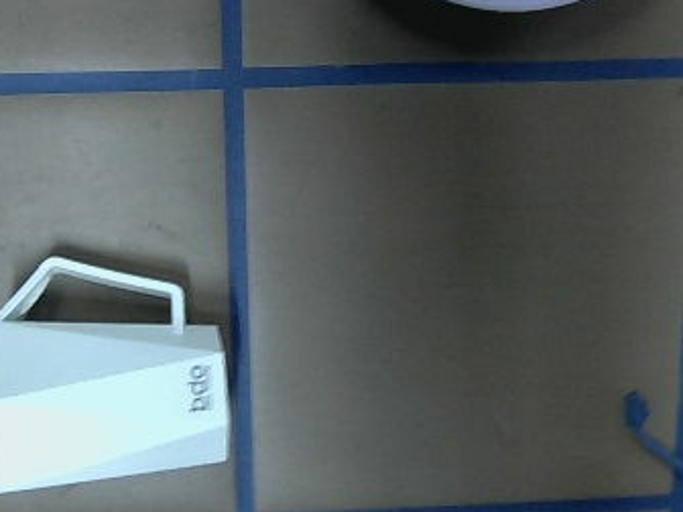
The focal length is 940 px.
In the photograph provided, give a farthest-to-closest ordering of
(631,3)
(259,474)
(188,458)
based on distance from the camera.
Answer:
(259,474)
(631,3)
(188,458)

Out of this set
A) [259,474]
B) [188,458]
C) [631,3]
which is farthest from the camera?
[259,474]

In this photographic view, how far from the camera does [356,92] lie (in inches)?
18.15

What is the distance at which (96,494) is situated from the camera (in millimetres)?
495

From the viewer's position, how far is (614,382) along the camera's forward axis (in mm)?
520

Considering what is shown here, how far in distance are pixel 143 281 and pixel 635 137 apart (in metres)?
0.258

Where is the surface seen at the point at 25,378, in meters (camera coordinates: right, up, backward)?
(-0.139, -0.054, -0.407)

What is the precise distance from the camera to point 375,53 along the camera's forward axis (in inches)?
18.01

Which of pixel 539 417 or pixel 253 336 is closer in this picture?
pixel 253 336

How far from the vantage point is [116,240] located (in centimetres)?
46.3

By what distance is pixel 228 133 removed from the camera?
45.8 centimetres

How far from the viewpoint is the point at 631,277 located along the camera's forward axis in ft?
1.660

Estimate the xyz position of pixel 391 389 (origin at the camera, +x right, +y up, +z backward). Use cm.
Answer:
(2.6, -7.0, -50.3)

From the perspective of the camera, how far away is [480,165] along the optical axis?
0.479m

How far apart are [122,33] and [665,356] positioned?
0.330 m

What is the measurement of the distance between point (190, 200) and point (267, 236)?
43mm

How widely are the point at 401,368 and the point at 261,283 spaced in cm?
8.8

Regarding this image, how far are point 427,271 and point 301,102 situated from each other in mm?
109

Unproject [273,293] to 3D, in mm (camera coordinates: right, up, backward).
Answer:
(-35, -19, -481)

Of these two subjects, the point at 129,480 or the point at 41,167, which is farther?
the point at 129,480

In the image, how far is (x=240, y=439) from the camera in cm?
49.9

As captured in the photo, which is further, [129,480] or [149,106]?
[129,480]

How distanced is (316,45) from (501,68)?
3.64 inches
